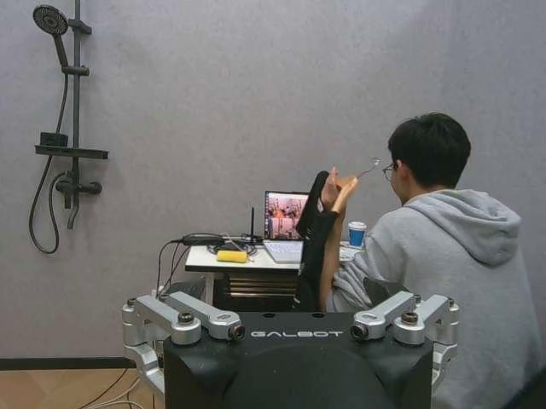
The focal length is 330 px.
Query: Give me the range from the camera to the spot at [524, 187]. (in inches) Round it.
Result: about 50 in
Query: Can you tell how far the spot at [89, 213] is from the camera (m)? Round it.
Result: about 1.62 m
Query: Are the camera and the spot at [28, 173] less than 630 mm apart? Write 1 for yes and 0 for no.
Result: 0
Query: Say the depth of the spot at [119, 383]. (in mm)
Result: about 1630 mm
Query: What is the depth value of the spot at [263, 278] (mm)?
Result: about 1345 mm
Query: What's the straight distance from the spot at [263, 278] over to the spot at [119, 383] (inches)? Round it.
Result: about 38 in
